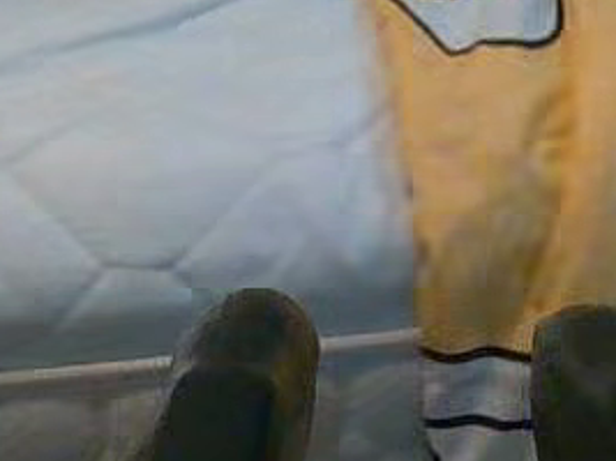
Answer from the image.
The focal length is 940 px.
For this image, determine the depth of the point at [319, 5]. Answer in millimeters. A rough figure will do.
663 millimeters
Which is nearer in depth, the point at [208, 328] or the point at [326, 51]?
the point at [208, 328]
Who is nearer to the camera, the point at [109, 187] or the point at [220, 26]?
the point at [109, 187]
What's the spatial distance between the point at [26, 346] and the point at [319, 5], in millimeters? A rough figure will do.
316 millimeters
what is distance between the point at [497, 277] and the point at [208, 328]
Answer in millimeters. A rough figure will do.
391 millimeters
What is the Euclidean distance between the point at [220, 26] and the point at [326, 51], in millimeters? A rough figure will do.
92 millimeters
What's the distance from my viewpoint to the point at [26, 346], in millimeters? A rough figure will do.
498 millimeters
